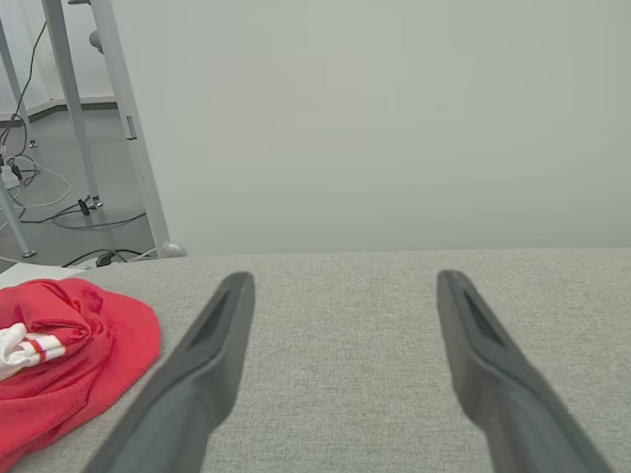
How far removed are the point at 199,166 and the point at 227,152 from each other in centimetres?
5.2

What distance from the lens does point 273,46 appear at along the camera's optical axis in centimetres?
61.2

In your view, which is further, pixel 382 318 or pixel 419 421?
pixel 382 318

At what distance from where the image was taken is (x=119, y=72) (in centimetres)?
65.6

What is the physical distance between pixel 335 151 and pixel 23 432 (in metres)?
0.513

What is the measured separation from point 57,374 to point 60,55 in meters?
1.362

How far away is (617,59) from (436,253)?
357 millimetres

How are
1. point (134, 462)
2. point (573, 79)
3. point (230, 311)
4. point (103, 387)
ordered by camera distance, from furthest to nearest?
point (573, 79) → point (103, 387) → point (230, 311) → point (134, 462)

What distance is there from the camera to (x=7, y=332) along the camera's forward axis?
27.8 cm

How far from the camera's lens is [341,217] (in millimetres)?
721

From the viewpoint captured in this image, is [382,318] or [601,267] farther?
[601,267]

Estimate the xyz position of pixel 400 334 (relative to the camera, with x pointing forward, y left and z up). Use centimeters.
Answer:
(34.6, -6.5, -7.5)

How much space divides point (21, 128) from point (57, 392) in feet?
8.952

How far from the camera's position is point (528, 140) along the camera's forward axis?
62.5 cm

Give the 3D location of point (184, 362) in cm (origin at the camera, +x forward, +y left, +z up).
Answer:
(7.8, 2.2, -2.2)

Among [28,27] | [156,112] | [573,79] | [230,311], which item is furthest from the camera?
[28,27]

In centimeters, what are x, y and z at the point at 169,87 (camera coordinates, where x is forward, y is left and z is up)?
(65.9, 20.6, 21.1)

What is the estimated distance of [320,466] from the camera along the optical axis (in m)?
0.253

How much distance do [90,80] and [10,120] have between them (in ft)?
1.837

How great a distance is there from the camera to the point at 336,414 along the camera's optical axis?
0.930 feet

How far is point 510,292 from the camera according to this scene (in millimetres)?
385

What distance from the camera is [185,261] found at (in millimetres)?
508

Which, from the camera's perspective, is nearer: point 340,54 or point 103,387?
point 103,387
